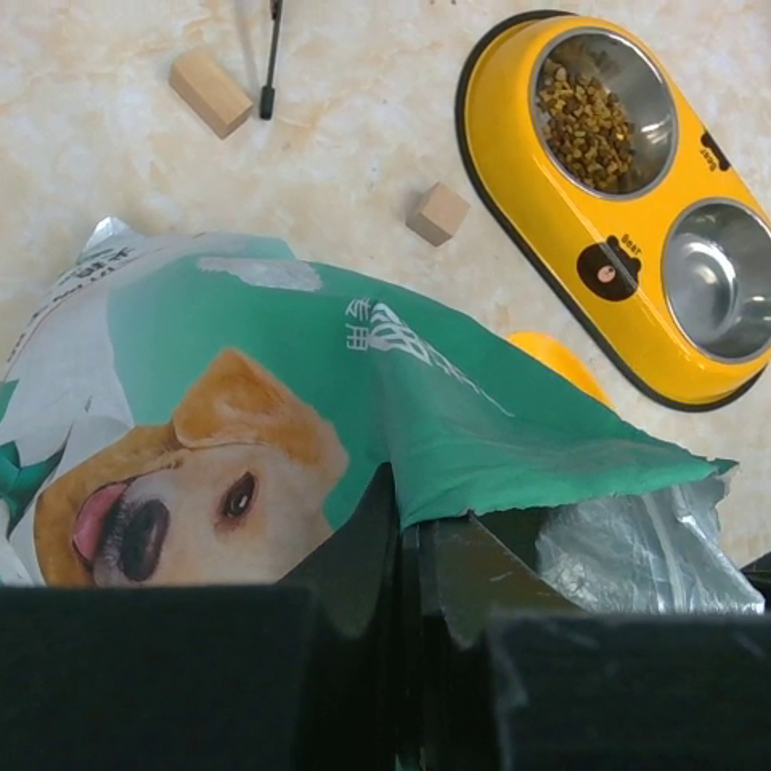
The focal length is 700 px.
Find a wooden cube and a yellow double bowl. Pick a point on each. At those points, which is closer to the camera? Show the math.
Wooden cube: pixel (211, 92), depth ≈ 45.1 cm
Yellow double bowl: pixel (660, 261), depth ≈ 55.0 cm
Comparison: 45.1 < 55.0
Answer: wooden cube
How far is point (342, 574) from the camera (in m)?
0.086
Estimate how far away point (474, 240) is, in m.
0.543
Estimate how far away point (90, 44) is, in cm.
44.9
